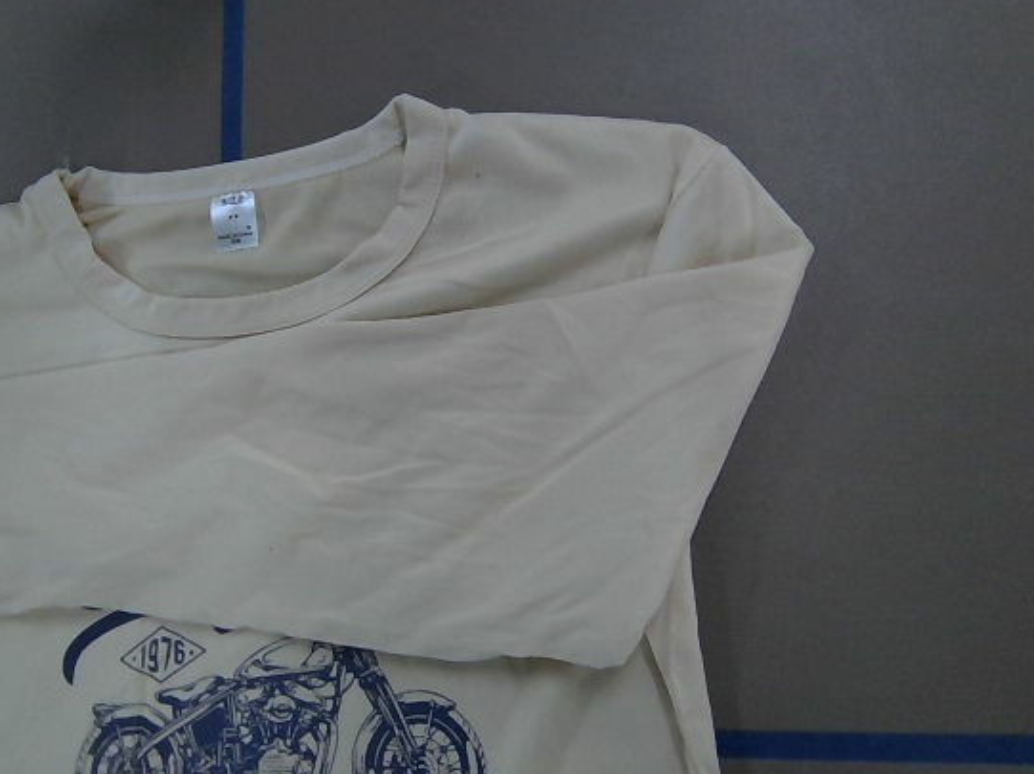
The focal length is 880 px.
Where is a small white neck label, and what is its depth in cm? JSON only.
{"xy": [234, 211], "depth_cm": 39.4}
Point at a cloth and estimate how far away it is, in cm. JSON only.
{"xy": [258, 494], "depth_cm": 37.0}
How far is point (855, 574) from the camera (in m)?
0.320
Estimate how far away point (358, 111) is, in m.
0.391
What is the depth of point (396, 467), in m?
0.359
